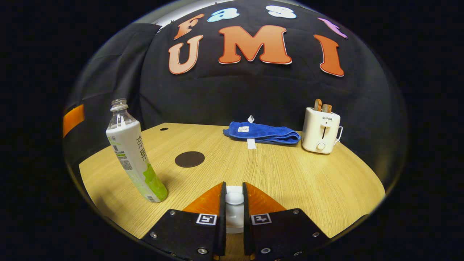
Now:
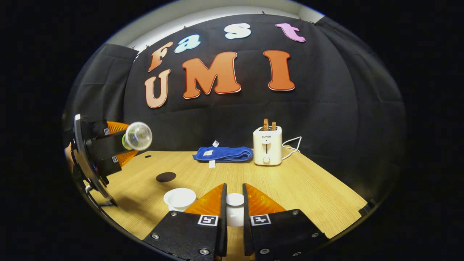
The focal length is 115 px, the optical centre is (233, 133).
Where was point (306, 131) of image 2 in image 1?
[349, 121]
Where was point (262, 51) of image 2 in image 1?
[312, 34]
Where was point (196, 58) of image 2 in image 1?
[236, 26]
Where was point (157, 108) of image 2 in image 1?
[182, 74]
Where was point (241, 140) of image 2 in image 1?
[280, 120]
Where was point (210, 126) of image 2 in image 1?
[248, 97]
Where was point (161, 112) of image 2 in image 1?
[186, 78]
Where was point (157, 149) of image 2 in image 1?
[175, 121]
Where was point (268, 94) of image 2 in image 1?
[319, 75]
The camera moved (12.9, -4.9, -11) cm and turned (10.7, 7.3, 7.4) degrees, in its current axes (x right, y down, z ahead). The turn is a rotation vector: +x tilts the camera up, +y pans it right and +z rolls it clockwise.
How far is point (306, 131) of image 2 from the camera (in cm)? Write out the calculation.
In image 1: (349, 121)
Lens distortion: too large to triangulate
Depth by eye ≈ 58.5 cm
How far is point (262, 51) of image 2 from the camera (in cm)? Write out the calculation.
In image 1: (312, 34)
Lens distortion: too large to triangulate
Depth by eye ≈ 50.9 cm
